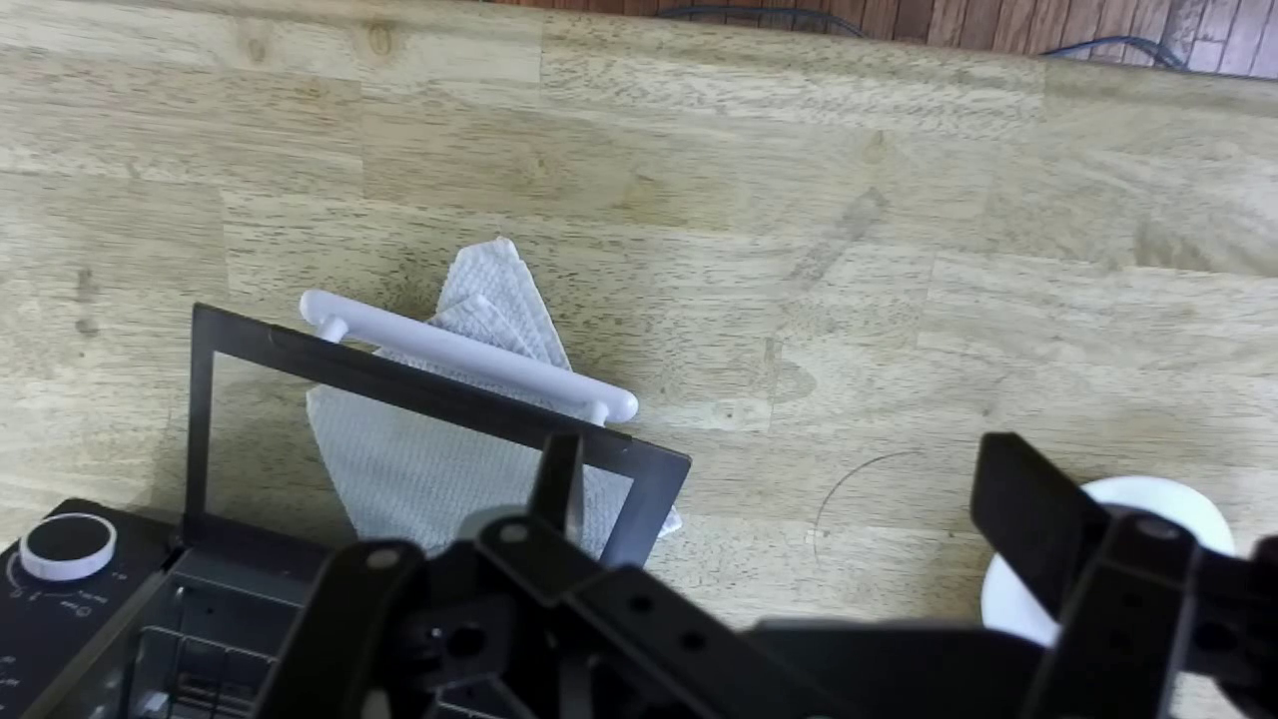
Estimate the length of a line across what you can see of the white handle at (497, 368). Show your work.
Real size: about 20.2 cm
Endpoints: (299, 307), (635, 412)
Size in pixels = sqrt((635 - 299)^2 + (412 - 307)^2) = 352 px
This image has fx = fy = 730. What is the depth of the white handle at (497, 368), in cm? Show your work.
Distance = focal length * real size / size in pixels = 730 * 20.2 / 352 = 41.9 cm
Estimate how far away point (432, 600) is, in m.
0.110
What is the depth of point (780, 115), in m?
0.411
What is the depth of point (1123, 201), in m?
0.430
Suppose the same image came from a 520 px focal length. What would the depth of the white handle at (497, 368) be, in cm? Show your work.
Distance = focal length * real size / size in pixels = 520 * 20.2 / 352 = 29.8 cm
